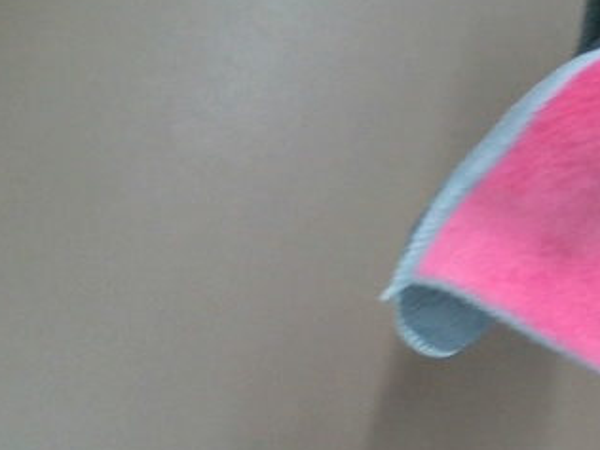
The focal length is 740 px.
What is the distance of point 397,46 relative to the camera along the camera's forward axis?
61.5 cm

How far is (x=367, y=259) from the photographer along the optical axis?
0.50 m

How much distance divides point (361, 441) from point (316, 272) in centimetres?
11.4

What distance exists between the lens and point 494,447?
0.45 metres

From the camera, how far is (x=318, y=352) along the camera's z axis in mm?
458

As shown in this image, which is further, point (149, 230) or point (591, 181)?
point (149, 230)

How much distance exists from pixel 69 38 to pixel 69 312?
207 mm

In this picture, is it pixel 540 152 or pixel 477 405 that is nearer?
pixel 540 152

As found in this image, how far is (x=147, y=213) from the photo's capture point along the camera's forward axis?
48.2 centimetres

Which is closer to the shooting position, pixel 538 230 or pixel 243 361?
pixel 538 230

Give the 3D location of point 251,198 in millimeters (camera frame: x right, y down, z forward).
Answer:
(-31, -18, 505)

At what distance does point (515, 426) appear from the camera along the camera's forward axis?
1.505ft

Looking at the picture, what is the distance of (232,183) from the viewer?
508 millimetres

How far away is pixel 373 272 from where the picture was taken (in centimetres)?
49.6

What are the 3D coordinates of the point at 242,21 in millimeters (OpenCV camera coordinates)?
(-43, -157, 587)

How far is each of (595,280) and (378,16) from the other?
47.1cm

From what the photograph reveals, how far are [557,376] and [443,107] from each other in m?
0.23

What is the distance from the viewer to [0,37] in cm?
52.8

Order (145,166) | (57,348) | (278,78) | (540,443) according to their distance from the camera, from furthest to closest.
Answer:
(278,78)
(145,166)
(540,443)
(57,348)

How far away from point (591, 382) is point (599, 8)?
0.35 metres

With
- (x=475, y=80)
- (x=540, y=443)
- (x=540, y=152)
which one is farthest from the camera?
(x=475, y=80)

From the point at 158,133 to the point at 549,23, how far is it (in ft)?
1.29

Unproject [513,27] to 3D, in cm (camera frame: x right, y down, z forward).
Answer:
(19.8, -18.4, 66.7)
